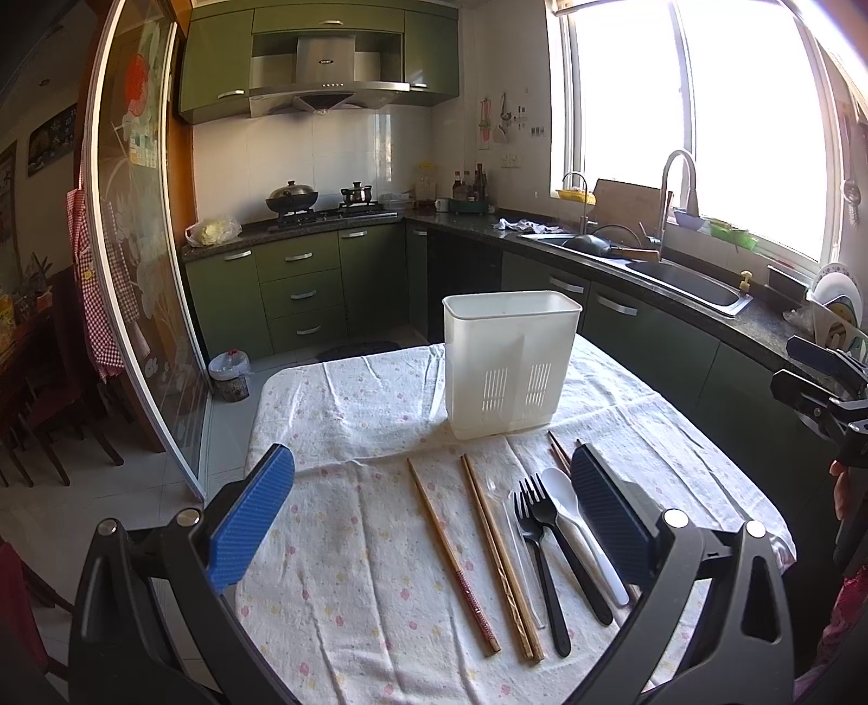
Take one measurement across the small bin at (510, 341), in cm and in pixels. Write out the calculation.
True size ≈ 16.7 cm
Edges: (512, 292), (515, 430)
Apparent size = √((515 - 512)² + (430 - 292)²) = 138 px
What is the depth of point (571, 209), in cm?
144.9
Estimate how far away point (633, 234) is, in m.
1.07
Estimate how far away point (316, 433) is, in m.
0.40
